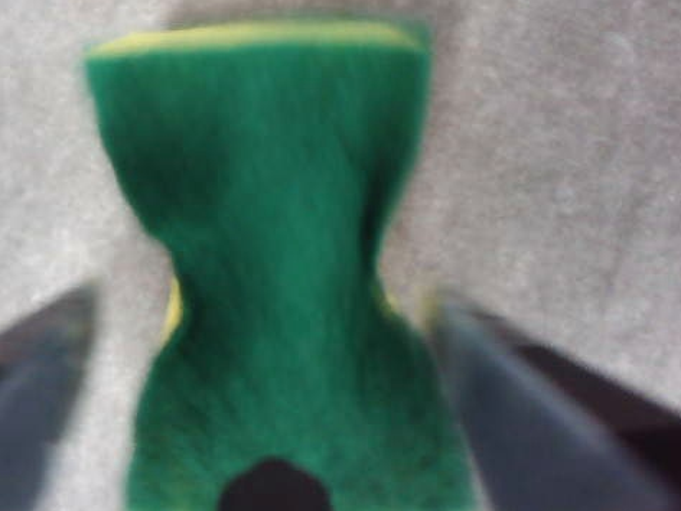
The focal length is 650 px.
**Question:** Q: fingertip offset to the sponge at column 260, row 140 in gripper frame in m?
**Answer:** left by 0.001 metres; up by 0.034 metres; back by 0.003 metres

